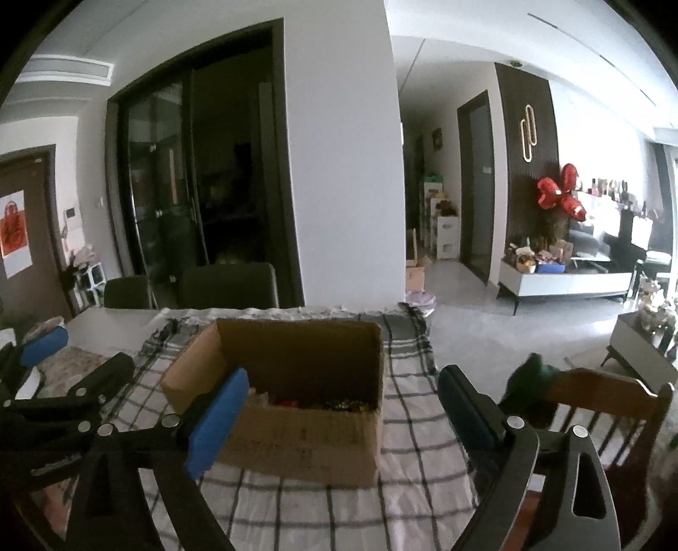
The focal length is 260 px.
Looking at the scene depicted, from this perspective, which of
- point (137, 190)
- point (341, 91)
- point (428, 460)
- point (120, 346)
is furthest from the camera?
point (137, 190)

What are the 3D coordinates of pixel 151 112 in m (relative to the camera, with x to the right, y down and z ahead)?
(-1.390, -1.303, 1.169)

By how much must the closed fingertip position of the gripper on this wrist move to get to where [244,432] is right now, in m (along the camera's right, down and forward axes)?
(-0.097, 0.101, 0.087)

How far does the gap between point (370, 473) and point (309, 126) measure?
1415mm

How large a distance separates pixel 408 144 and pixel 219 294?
13.538ft

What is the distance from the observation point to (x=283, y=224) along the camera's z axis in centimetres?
147.8

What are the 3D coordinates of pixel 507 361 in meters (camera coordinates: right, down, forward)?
(1.062, 0.451, 1.411)

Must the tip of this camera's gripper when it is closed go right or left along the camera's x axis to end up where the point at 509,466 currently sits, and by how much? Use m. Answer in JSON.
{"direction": "right", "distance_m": 0.047}

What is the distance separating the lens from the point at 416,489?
232mm

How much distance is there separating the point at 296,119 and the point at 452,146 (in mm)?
2798

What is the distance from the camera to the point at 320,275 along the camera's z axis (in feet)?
4.87

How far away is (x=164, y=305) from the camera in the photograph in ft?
5.94

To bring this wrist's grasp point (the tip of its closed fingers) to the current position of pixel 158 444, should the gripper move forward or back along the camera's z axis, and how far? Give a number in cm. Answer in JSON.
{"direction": "back", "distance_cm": 7.1}

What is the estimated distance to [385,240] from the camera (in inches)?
54.67

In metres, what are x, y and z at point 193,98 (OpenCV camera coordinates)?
(-1.004, -1.302, 1.173)

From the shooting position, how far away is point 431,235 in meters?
3.49

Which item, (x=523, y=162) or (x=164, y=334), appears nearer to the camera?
(x=164, y=334)

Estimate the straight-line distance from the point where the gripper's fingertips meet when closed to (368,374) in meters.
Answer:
0.23

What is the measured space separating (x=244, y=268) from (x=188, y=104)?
56.17 inches

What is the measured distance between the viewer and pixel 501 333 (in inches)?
66.83

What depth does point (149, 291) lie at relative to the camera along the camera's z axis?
783mm

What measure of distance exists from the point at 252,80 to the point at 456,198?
2.92 metres

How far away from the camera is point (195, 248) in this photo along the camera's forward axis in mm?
1582

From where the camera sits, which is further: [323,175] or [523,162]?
[523,162]

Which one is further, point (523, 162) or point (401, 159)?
point (523, 162)

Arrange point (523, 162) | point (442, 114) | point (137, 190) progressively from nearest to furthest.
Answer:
point (137, 190) → point (523, 162) → point (442, 114)

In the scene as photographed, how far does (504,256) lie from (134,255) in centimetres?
320.3
